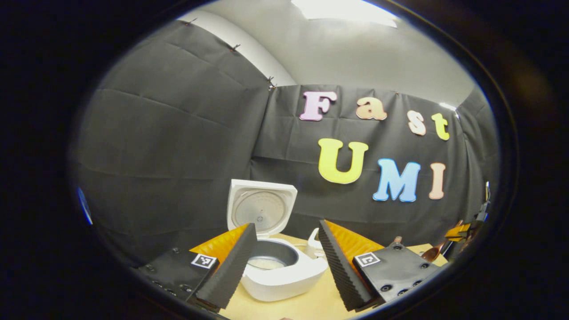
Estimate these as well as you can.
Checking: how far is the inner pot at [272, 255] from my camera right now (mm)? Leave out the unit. 476
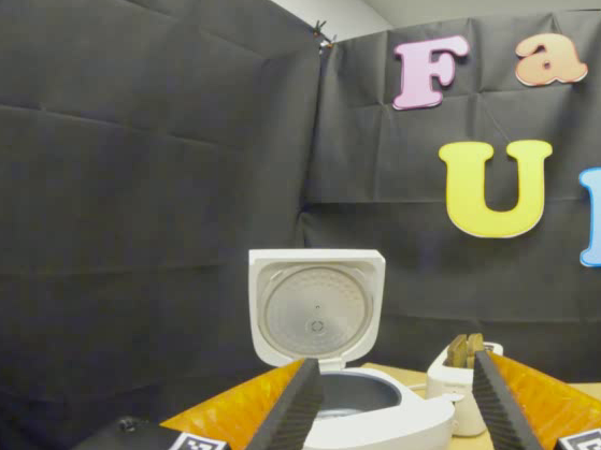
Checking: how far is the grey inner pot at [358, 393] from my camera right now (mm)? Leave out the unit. 591
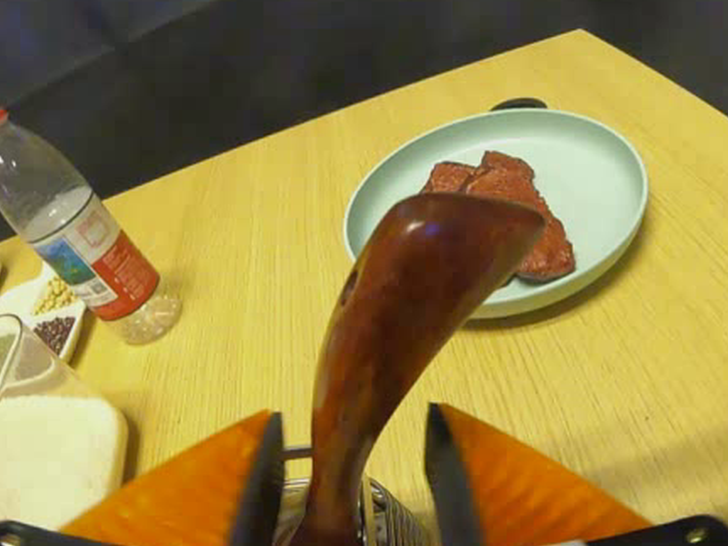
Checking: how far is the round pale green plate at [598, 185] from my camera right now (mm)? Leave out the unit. 321
